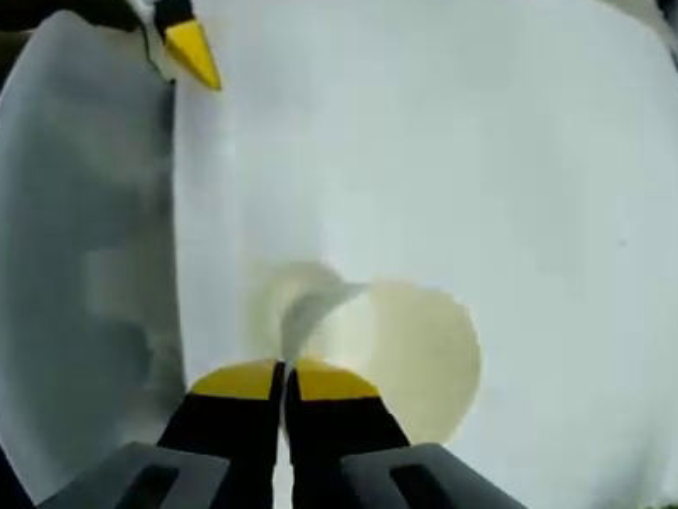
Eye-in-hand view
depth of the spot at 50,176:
21 cm
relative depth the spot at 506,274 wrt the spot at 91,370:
13 cm
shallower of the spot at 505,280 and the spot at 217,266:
the spot at 217,266
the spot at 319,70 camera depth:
36 cm
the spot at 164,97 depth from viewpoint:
33 cm
